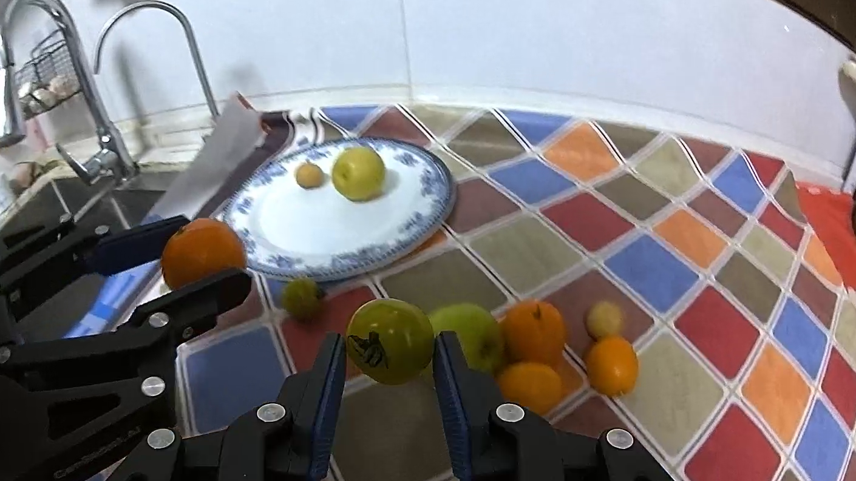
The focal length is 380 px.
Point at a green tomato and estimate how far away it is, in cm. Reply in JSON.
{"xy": [391, 339], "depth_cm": 11.8}
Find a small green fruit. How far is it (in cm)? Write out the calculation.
Position in the image: (303, 299)
Opposite edges: (287, 282), (318, 316)
Apparent span = √((318 - 287)² + (316 - 282)²) = 46 px
Real span ≈ 3.1 cm
Depth = focal length × real span / apparent span = 380 × 3.1 / 46 = 25.6 cm
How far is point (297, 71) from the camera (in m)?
0.45
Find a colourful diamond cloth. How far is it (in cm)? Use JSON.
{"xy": [688, 285], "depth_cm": 22.6}
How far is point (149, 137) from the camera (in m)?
0.57
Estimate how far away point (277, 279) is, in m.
0.28
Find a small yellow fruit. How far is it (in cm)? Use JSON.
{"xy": [604, 318], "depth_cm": 19.7}
